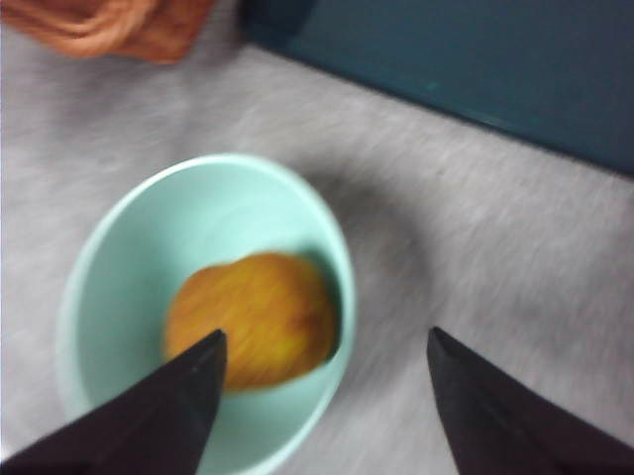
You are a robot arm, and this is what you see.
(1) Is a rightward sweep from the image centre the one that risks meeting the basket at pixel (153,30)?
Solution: no
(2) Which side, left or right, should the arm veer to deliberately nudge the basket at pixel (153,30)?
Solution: left
